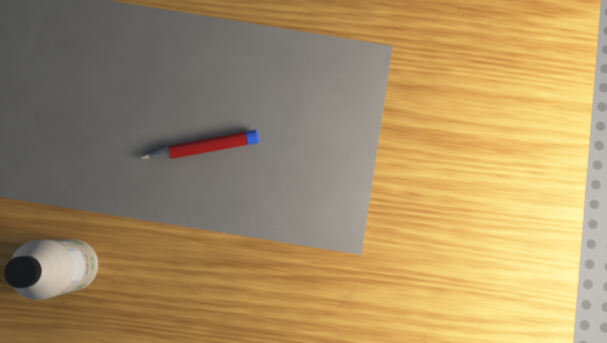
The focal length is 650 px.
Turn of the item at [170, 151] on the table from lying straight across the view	11 deg
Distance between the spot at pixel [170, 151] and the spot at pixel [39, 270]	0.202m
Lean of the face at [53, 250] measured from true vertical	30 deg
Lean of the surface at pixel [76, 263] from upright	0 deg
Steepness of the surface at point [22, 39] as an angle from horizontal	0 deg
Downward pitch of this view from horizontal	84 deg
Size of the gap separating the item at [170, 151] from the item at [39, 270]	0.117m
